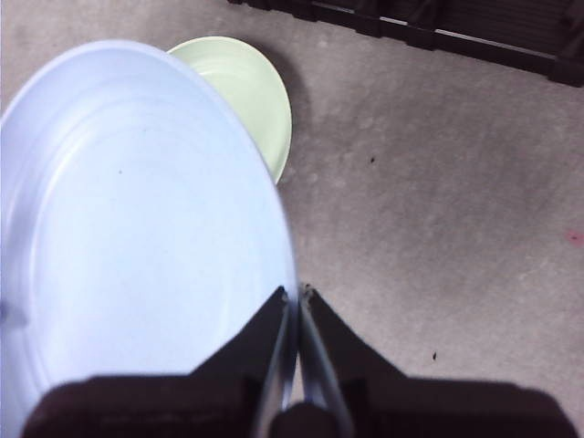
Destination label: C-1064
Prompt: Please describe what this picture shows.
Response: A dark gripper is at a large pale blue plate, with a pale green dish partly hidden behind it and a black rack-like object at the top edge of a grey surface.

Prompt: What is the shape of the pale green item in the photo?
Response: Round

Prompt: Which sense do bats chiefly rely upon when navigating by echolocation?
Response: Hearing

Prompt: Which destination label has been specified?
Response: The specified destination label is C-1064.

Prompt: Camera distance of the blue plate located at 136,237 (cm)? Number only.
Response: 18.7

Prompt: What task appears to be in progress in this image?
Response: Handling a plate with a gripper

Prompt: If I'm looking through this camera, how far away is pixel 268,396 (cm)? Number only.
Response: 8.4

